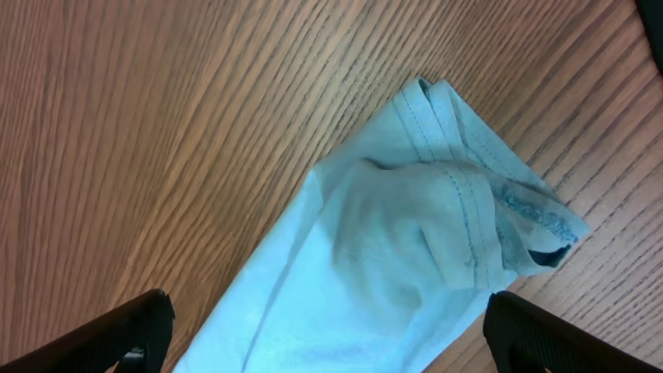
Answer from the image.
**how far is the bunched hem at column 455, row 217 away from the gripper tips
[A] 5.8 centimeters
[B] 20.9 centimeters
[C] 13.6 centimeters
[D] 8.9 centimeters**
D

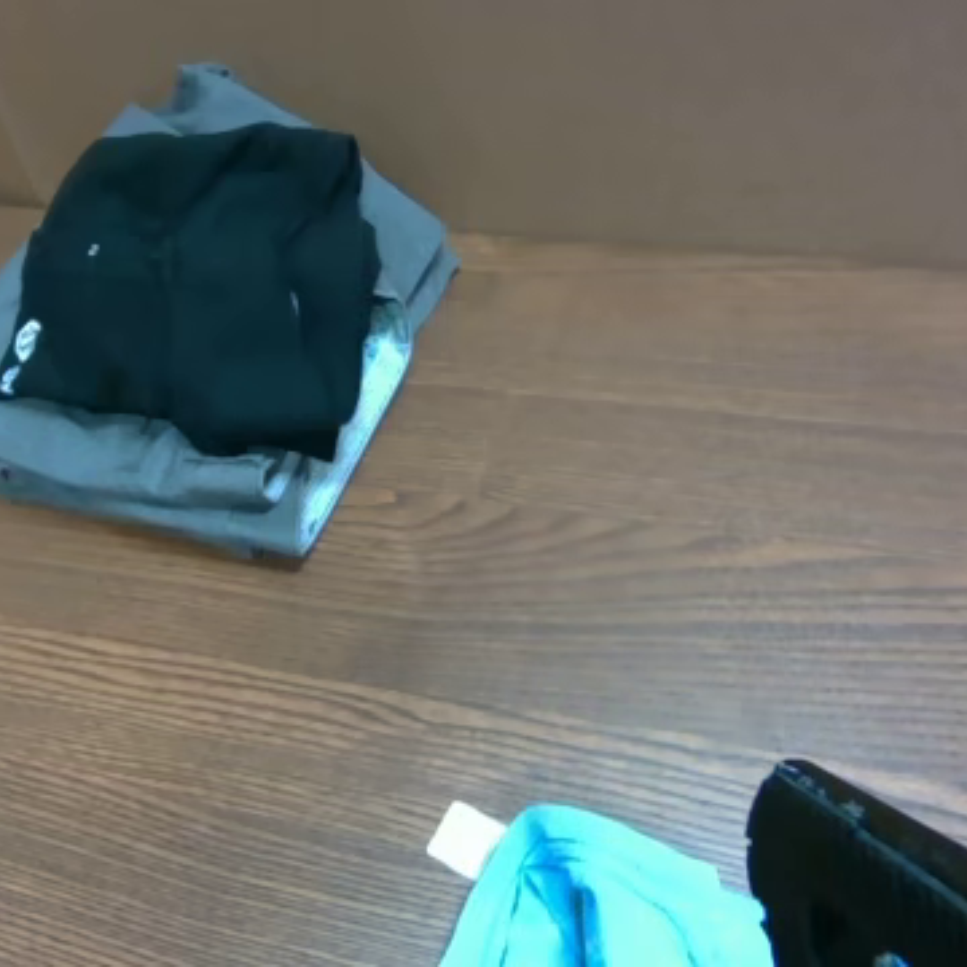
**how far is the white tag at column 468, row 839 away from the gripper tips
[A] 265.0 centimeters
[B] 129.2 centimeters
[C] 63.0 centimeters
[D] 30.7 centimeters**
D

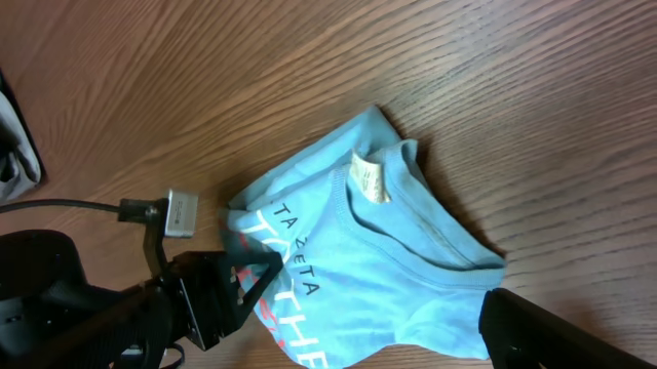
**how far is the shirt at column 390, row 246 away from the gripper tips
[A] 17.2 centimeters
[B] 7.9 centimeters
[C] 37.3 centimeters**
A

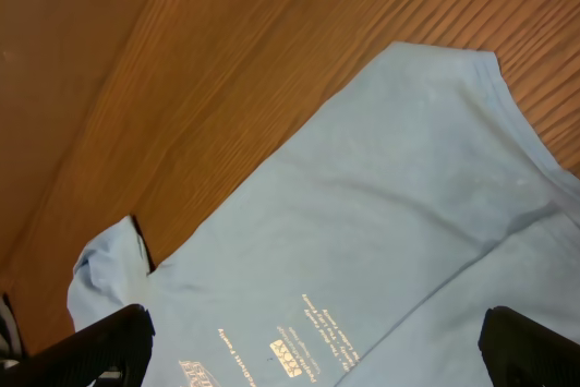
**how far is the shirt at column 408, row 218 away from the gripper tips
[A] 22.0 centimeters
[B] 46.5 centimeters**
A

